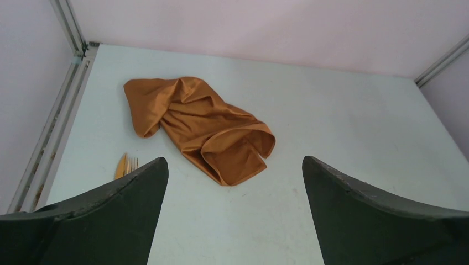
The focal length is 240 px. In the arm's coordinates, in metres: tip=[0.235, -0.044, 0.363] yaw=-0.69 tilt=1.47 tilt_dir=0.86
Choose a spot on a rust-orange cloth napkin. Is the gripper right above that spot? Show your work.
Rust-orange cloth napkin: pixel (220, 137)
Going straight down, the gripper lands at: (196, 246)
Gap right in the image ≈ 0.033 m
Gap up in the image ≈ 0.226 m
Image right, in the arm's axes = (cos(yaw), sin(yaw)) = (cos(-0.69), sin(-0.69)) = (0.771, -0.637)
Image up, in the arm's axes = (-sin(yaw), cos(yaw)) = (0.637, 0.771)
Move = gap right * image right + gap up * image up = 0.033 * (0.771, -0.637) + 0.226 * (0.637, 0.771) = (0.169, 0.153) m
Goal = tip + move = (0.235, -0.044) + (0.169, 0.153) = (0.404, 0.109) m
Distance to move = sqrt(0.169^2 + 0.153^2) = 0.228 m
Lined up (within 0.02 m)? 0.228 >= 0.02, so no
